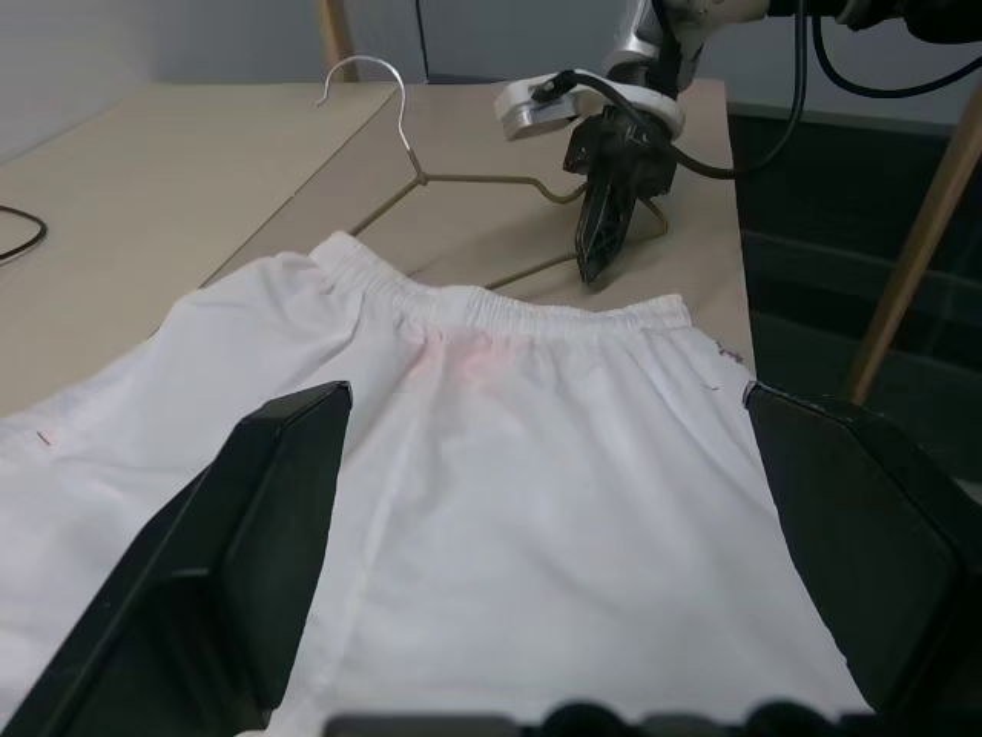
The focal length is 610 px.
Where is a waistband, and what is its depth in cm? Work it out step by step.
Location: (353, 269)
Endpoints: (320, 267), (656, 330)
Size in the image = sqrt((656 - 320)^2 + (330 - 267)^2) = 342 px
Actual size ≈ 22.2 cm
Depth = focal length * actual size / size in the image = 610 * 22.2 / 342 = 39.6 cm
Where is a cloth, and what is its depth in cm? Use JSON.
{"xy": [557, 530], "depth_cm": 27.4}
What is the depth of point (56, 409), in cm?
34.0
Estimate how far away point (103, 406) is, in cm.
33.4
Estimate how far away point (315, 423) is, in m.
0.087
